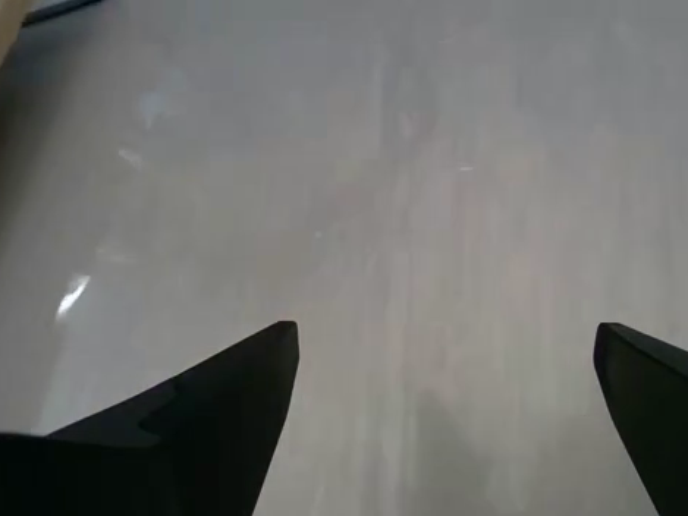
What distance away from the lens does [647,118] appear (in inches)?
5.98

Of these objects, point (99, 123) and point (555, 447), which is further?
point (99, 123)

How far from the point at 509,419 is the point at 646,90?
12.2cm

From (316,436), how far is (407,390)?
3.5cm

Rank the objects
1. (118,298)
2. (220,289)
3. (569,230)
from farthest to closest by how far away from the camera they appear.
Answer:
(118,298), (220,289), (569,230)

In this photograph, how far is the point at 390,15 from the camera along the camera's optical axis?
222 millimetres

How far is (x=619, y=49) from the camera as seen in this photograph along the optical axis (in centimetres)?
16.6

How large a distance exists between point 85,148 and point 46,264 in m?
0.071

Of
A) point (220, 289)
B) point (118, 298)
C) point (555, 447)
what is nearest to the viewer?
point (555, 447)

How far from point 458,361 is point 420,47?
13.8 cm

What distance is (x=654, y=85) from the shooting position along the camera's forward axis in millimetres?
155

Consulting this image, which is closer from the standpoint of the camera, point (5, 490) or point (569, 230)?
point (5, 490)

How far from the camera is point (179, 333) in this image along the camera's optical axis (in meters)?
0.204

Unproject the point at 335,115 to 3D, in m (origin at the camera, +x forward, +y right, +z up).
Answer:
(0.213, -0.003, 0.063)

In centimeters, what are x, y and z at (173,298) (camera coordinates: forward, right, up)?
(21.2, -7.3, -1.8)

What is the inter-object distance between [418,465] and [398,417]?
0.052ft

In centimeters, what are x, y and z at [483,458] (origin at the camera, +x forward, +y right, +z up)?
(13.7, 4.1, -6.0)

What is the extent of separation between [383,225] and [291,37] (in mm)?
126

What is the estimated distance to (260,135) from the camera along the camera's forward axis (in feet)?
0.747

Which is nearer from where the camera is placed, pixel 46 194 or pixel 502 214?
pixel 502 214

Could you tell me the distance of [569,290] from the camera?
0.143 metres

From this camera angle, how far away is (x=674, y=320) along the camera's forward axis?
0.128m

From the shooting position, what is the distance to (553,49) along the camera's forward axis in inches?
6.99
